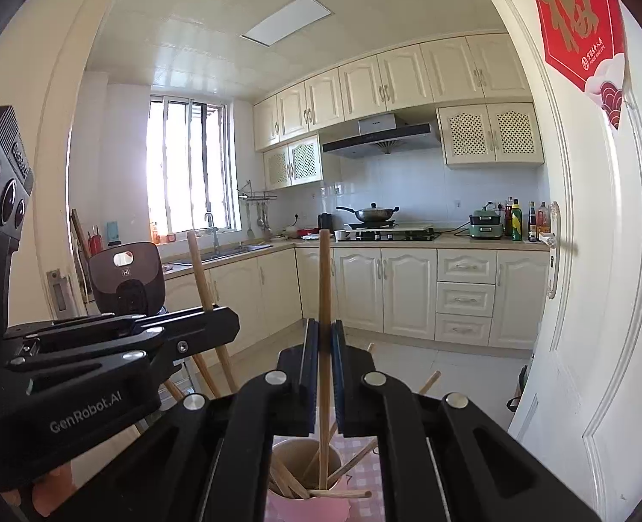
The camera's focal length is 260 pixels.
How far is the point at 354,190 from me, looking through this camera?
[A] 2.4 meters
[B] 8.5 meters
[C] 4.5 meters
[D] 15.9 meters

A

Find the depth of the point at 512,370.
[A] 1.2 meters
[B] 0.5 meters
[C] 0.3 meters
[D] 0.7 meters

A

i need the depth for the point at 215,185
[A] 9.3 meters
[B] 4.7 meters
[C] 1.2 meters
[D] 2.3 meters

D

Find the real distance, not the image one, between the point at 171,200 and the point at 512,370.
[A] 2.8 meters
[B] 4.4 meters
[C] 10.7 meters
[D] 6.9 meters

A

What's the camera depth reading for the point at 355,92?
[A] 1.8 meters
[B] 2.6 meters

A

